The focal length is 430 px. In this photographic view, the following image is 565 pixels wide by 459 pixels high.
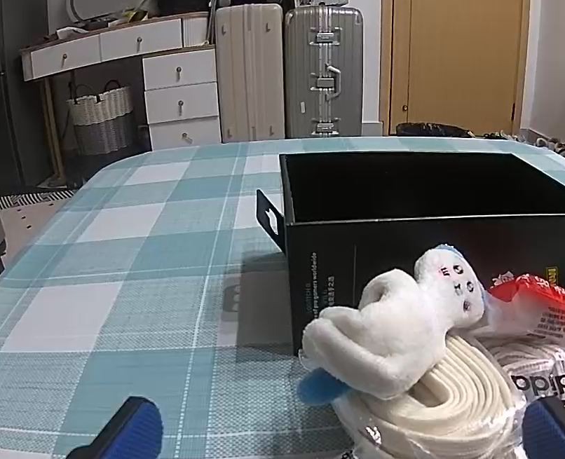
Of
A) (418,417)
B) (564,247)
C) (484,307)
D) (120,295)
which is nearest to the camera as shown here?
(418,417)

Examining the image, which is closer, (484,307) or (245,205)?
(484,307)

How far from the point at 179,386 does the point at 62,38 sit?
2.098 m

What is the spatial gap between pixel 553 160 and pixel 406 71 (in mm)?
1967

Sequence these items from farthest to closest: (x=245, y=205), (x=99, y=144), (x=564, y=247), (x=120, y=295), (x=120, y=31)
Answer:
(x=99, y=144) > (x=120, y=31) > (x=245, y=205) > (x=120, y=295) > (x=564, y=247)

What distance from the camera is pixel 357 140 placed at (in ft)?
2.044

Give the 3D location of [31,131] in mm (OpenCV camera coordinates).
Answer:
(-1349, -547, 1985)

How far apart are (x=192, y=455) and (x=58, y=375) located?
0.325 ft

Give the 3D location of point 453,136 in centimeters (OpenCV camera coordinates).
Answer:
(55.7, -32.2, 133.4)

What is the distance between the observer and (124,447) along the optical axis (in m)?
0.085

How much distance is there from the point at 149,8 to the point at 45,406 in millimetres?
1996

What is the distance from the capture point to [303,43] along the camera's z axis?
70.14 inches

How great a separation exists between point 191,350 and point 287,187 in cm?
10.1

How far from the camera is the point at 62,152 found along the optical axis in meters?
2.105

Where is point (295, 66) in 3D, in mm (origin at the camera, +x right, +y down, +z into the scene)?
(41, -728, 1834)

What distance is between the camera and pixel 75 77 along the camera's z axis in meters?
2.095

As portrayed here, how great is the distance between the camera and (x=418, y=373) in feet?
0.419

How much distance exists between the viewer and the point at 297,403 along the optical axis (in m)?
0.186

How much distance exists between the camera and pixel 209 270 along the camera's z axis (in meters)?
0.302

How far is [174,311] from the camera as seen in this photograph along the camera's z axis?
25.8 centimetres

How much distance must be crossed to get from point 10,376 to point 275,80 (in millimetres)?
1830

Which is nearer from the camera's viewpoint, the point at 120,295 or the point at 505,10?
the point at 120,295

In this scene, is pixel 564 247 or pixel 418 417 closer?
pixel 418 417
